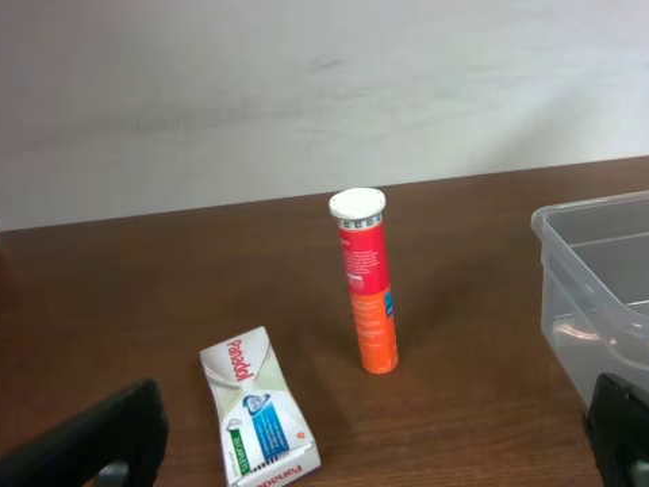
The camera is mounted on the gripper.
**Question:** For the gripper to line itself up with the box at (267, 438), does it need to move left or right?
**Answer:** Left.

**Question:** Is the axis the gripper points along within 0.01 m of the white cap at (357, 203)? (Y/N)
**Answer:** N.

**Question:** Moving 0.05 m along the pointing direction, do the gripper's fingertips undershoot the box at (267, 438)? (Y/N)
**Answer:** Y.

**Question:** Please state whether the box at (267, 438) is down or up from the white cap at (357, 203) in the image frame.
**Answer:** Down.

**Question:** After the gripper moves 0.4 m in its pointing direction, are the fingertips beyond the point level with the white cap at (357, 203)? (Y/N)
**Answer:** Y.

